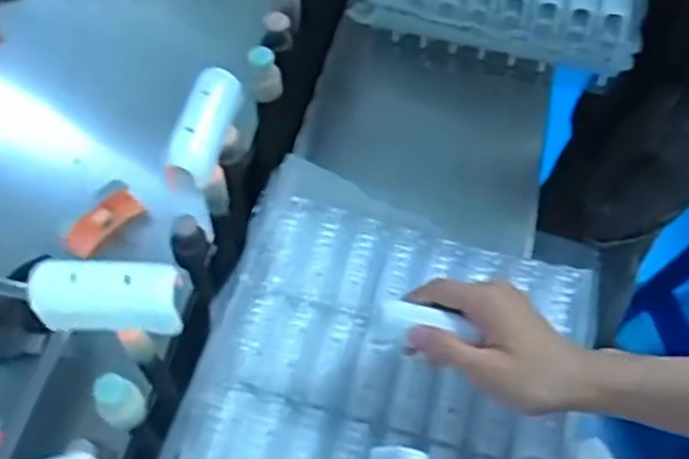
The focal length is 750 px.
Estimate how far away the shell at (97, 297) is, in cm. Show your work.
Edges: (26, 292), (185, 299)
Real size ~ 8.6 cm
Size in the image = sqrt((185 - 26)**2 + (299 - 292)**2) = 159 px
Depth = focal length * real size / size in the image = 750 * 8.6 / 159 = 40.6 cm
